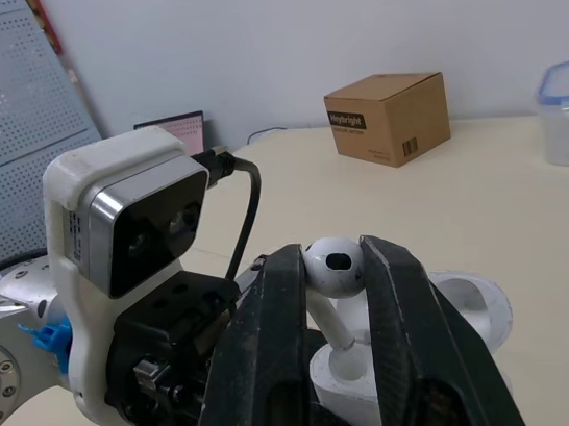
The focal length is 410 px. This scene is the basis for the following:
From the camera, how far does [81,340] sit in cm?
14.9

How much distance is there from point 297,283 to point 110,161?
0.081 m

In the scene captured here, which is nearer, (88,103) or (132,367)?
(132,367)

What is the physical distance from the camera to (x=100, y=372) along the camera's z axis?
15.5cm

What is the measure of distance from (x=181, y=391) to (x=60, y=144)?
1403 millimetres

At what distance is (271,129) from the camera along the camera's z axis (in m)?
0.900

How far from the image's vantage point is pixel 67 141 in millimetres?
1340

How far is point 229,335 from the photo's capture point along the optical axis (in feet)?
0.223

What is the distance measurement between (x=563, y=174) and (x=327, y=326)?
408 mm

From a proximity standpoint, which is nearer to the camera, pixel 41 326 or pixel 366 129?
pixel 41 326

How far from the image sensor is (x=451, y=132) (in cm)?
58.2

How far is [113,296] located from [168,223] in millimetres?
31

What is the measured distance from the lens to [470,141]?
538 mm

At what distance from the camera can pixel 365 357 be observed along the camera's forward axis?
0.372ft

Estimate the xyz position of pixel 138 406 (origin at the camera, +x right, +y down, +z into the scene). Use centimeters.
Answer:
(-5.5, 7.2, 15.3)

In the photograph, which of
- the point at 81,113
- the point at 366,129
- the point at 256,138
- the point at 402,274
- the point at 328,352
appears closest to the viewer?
the point at 402,274

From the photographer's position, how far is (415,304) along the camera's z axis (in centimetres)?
6.8

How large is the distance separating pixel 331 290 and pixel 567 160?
0.428 m

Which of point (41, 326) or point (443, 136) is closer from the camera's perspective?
point (41, 326)

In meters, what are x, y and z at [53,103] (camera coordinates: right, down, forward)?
(-0.722, -0.343, 1.293)

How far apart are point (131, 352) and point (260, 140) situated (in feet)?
2.486

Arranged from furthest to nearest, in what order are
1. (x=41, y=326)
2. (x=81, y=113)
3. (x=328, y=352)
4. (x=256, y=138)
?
(x=81, y=113)
(x=256, y=138)
(x=41, y=326)
(x=328, y=352)

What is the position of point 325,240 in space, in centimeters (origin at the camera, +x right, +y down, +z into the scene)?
(1.0, 0.6, 9.8)
